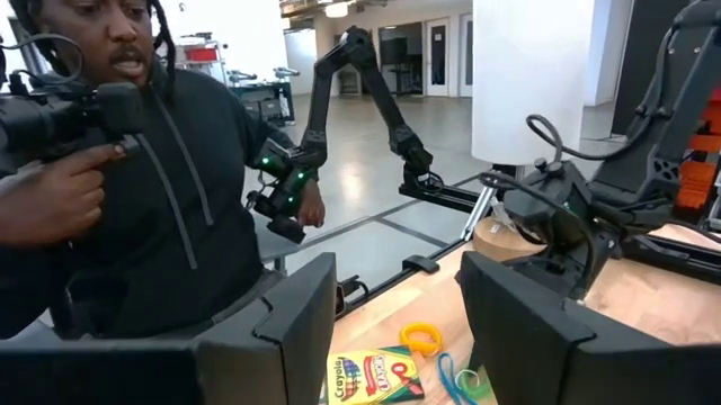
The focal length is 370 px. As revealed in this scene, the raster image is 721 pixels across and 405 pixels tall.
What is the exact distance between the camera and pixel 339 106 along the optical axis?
22.631 ft

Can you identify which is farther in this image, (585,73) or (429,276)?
(429,276)

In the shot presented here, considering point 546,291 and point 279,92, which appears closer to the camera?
point 546,291

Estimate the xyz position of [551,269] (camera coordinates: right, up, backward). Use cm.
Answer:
(18.9, -6.4, -36.1)

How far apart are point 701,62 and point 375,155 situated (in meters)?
4.59

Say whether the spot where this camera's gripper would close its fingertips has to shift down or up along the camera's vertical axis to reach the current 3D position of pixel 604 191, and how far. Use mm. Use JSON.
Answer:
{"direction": "up", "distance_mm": 32}

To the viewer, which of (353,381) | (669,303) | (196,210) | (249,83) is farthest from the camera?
(249,83)

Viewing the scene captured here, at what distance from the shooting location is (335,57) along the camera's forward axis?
2.340 ft

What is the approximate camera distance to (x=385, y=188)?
3.72m

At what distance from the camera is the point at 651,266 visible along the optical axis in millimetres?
574

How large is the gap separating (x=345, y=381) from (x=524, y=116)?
16.72 inches

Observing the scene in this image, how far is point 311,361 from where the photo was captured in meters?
0.08

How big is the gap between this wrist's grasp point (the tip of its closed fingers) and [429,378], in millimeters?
348

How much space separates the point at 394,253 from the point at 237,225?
180.1 centimetres

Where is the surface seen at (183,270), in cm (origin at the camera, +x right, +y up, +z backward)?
(-31.7, -11.7, -64.5)

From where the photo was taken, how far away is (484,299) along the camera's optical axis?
0.09 metres

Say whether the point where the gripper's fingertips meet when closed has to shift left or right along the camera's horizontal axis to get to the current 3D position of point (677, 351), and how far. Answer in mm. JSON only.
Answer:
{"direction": "right", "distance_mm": 25}

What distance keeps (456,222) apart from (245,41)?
397.2 centimetres

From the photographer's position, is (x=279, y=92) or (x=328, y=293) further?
(x=279, y=92)

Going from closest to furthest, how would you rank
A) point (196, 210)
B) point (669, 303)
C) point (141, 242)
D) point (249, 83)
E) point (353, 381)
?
1. point (353, 381)
2. point (669, 303)
3. point (141, 242)
4. point (196, 210)
5. point (249, 83)

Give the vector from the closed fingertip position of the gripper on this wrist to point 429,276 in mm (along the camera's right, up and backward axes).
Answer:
(101, -98, -489)

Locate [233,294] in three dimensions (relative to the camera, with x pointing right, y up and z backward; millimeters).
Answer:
(-257, -180, -732)

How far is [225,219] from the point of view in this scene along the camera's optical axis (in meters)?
0.71

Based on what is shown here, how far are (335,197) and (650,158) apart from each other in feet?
10.66

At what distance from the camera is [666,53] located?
1.206 ft

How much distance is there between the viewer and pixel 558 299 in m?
0.07

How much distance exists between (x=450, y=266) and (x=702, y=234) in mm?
446
